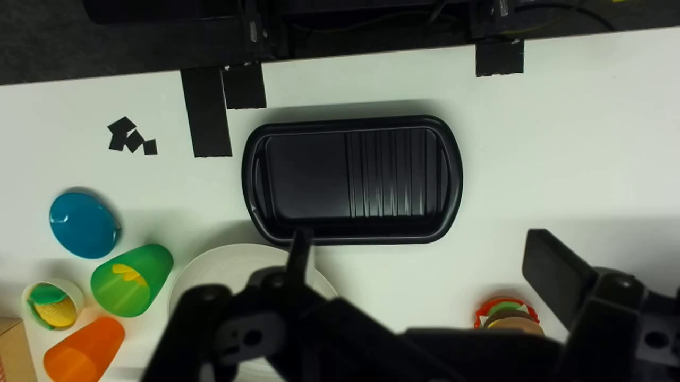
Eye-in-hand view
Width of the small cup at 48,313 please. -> 8.5 cm.
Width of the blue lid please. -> 9.8 cm.
